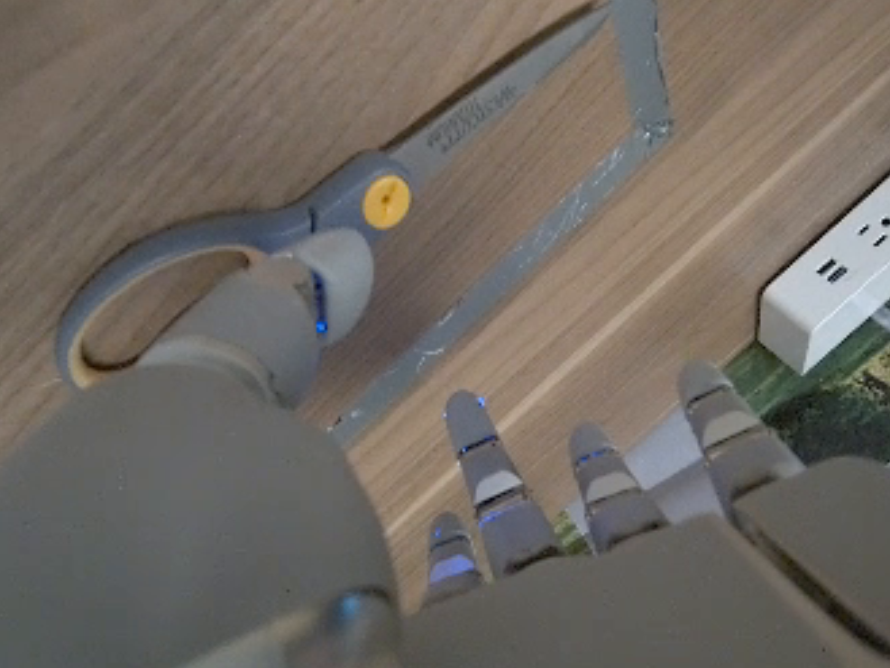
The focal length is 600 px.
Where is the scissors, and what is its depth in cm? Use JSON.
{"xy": [361, 201], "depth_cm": 18.5}
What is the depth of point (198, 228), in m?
0.173
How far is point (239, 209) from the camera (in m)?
0.179
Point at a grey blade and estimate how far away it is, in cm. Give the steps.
Location: (463, 120)
Edge pixels: (403, 167), (604, 11)
Size in the image = √((604 - 403)² + (167 - 11)²) = 254 px
Actual size ≈ 8.6 cm
Depth = focal length × actual size / size in the image = 600 × 8.6 / 254 = 20.3 cm
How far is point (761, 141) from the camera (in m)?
0.307
